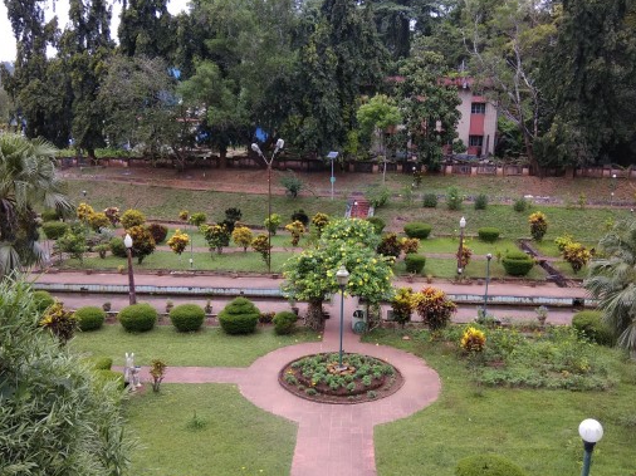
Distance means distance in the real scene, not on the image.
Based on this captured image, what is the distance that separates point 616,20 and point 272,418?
31705mm

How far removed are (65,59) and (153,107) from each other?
30.0 feet

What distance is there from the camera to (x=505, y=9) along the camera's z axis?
3693 cm

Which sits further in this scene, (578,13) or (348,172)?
(348,172)

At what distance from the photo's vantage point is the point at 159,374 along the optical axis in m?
14.8

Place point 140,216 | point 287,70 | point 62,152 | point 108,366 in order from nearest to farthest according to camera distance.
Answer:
point 108,366 < point 140,216 < point 287,70 < point 62,152

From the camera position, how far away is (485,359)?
1652 cm

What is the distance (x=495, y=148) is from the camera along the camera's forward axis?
4802 centimetres

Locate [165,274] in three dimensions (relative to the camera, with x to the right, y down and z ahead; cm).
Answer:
(-629, 151, 2574)

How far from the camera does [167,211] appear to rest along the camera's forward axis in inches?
1474

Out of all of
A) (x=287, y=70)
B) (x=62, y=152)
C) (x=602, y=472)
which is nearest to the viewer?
(x=602, y=472)

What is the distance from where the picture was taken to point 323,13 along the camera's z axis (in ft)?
132

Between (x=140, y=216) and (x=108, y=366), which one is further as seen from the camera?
(x=140, y=216)

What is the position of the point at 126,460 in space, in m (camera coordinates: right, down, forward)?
(-2.14, 2.49, 6.92)

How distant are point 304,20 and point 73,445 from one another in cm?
3741

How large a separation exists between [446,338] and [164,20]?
1300 inches

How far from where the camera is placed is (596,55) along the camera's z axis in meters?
34.6

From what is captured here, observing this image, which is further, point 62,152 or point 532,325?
point 62,152

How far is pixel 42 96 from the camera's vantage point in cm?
4377

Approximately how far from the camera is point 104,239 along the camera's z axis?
97.7ft

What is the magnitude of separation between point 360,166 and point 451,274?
17.7 m

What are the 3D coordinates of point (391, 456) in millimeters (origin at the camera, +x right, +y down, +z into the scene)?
(1440, 4285, 11901)

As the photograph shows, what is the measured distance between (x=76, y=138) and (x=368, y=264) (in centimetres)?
3210
